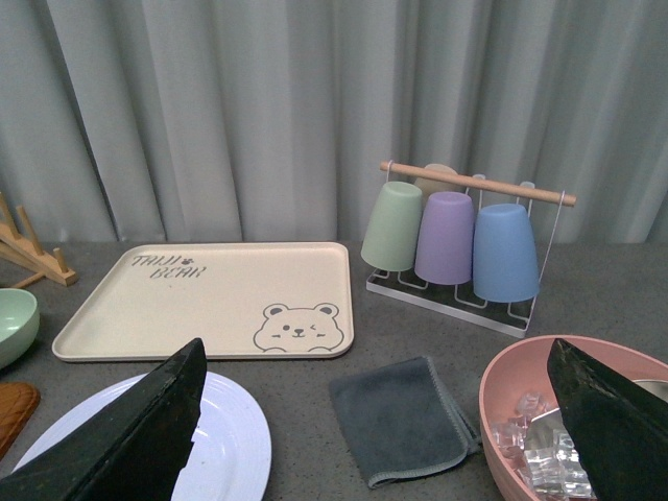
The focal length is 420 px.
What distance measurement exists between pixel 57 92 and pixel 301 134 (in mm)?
383

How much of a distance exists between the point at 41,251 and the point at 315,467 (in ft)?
1.90

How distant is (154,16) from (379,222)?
422mm

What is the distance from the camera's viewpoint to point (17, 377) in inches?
19.27

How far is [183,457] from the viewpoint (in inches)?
3.48

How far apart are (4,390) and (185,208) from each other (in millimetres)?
377

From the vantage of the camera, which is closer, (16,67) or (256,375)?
(256,375)

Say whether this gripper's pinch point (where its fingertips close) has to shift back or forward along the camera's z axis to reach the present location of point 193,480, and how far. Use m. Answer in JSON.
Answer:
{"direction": "forward", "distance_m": 0.268}

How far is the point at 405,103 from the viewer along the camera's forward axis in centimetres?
67.5

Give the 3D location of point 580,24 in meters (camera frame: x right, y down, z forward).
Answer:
(0.373, -0.350, 0.624)

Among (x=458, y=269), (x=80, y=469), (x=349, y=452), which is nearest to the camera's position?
(x=80, y=469)

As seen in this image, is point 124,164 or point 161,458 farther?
point 124,164

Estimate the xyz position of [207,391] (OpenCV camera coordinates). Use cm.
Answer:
(-13.3, 14.2, 43.2)

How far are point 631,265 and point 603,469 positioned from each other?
75.9 cm

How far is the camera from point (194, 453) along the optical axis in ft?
1.28

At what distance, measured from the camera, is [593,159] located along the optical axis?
2.264ft

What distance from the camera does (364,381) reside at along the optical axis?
46.7cm

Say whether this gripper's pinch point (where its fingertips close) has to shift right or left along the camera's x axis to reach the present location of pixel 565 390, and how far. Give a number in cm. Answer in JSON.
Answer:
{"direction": "right", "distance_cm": 4.5}

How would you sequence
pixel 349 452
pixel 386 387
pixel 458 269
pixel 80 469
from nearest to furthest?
pixel 80 469 < pixel 349 452 < pixel 386 387 < pixel 458 269

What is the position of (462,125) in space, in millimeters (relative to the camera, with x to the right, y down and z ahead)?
(210, -212, 676)

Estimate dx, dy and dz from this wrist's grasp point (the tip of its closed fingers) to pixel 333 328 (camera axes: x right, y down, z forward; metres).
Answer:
(-0.009, 0.075, 0.459)

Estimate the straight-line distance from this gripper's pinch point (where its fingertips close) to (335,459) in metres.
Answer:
0.34

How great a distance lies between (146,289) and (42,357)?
0.541 ft

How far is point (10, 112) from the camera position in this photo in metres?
0.65

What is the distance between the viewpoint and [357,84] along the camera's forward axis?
25.89 inches

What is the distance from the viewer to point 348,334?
0.55 metres

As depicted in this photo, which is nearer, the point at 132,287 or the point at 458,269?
the point at 458,269
